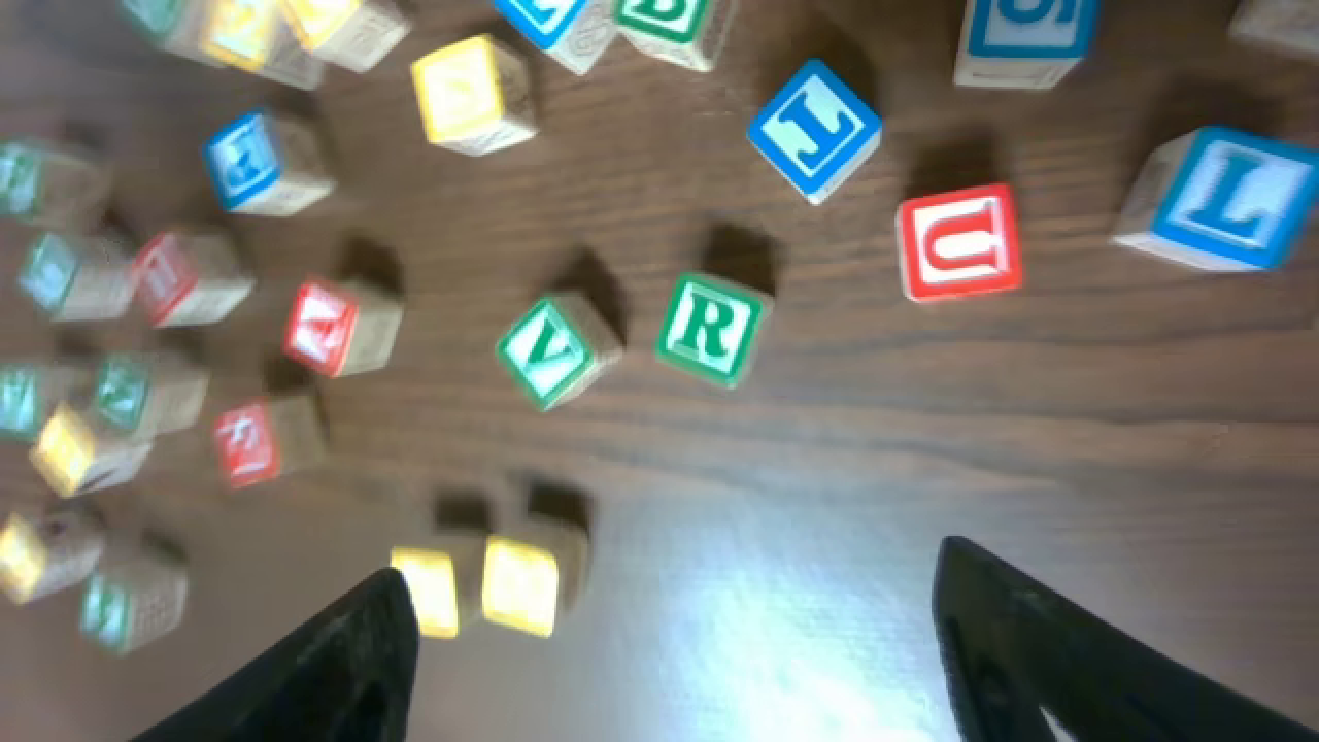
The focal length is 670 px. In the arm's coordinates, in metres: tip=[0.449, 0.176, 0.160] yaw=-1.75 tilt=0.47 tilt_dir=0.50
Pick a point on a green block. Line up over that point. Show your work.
Green block: pixel (716, 310)
Where the gripper would land: (787, 437)
Error right in the picture ≈ -0.019 m
Error up in the picture ≈ 0.045 m
Picture right, in the arm's axes = (cos(yaw), sin(yaw)) = (cos(-1.75), sin(-1.75)) = (-0.178, -0.984)
Picture up, in the arm's axes = (-sin(yaw), cos(yaw)) = (0.984, -0.178)
Move = error right · picture right + error up · picture up = -0.019 · (-0.178, -0.984) + 0.045 · (0.984, -0.178) = (0.048, 0.011) m
New position = tip + move = (0.449, 0.176) + (0.048, 0.011) = (0.497, 0.187) m
Length of the move = √(0.048² + 0.011²) = 0.049 m
Lined up before moving (within 0.02 m)? 0.049 ≥ 0.02, so no
